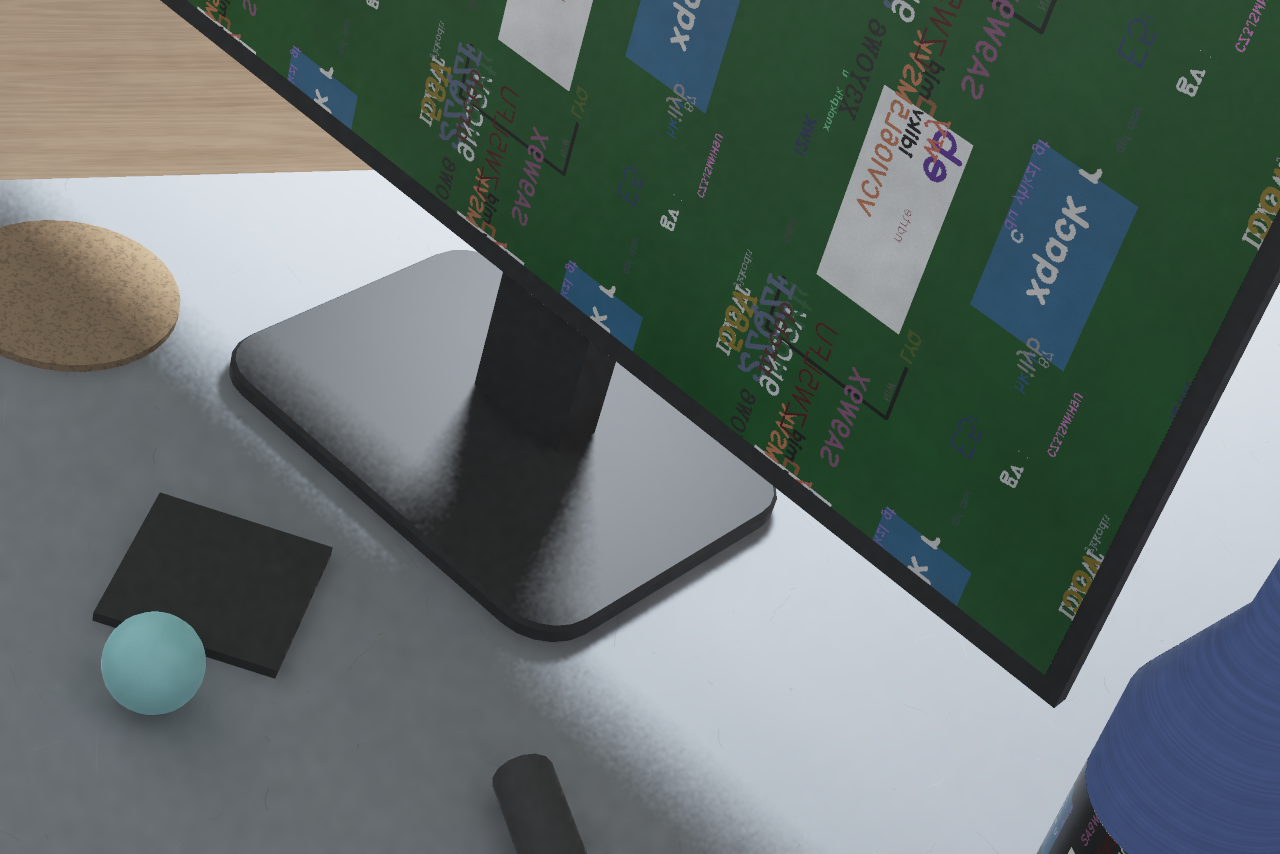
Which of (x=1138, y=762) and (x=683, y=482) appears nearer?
(x=1138, y=762)

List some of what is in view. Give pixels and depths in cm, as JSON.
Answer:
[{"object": "monitor", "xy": [788, 281], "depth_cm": 96.3}, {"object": "ball", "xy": [153, 663], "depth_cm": 92.8}]

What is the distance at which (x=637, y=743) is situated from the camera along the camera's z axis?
100.4 centimetres

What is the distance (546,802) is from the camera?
3.066 ft

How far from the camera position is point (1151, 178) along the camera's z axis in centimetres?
83.3

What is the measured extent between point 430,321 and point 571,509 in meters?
0.134

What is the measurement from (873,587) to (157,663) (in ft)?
1.119

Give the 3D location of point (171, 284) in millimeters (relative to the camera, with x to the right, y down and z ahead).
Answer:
(-219, -67, 1145)

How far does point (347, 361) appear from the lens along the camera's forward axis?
1.125 meters

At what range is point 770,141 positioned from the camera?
943 mm

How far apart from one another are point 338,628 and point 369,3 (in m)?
0.275

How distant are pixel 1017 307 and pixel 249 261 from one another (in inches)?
17.12

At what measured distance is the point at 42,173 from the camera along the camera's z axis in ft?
7.292

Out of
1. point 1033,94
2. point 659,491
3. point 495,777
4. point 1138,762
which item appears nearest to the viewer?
point 1138,762

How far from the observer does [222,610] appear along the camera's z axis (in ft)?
3.272

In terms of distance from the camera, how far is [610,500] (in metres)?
1.096

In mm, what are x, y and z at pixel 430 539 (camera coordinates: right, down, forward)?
(-90, 48, 1050)

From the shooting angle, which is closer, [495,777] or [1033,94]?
[1033,94]
